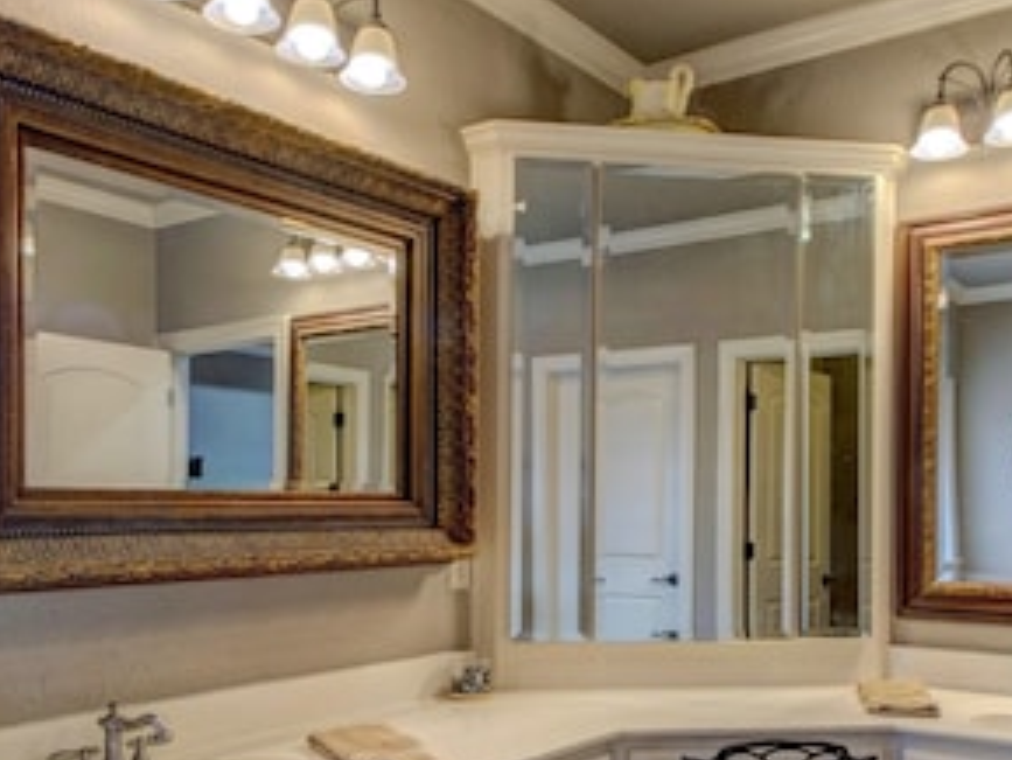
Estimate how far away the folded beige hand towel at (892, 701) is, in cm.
273.3
